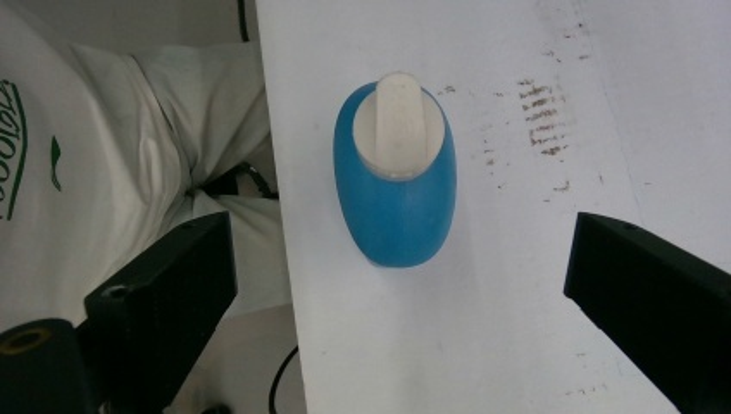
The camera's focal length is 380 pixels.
In the comparison between the blue bottle at (395, 183) and the spot at pixel (166, 94), the closer to the camera is the blue bottle at (395, 183).
Between the spot at pixel (321, 361) and the spot at pixel (192, 25), the more distant from the lens is the spot at pixel (192, 25).
Of the two, the spot at pixel (406, 356) and the spot at pixel (290, 33), the farther is the spot at pixel (290, 33).
Depth-wise, of the spot at pixel (531, 114) and the spot at pixel (116, 92), the nearer is the spot at pixel (531, 114).
The spot at pixel (192, 25) lies at a distance from the blue bottle at (395, 183) of about 1.191 metres.
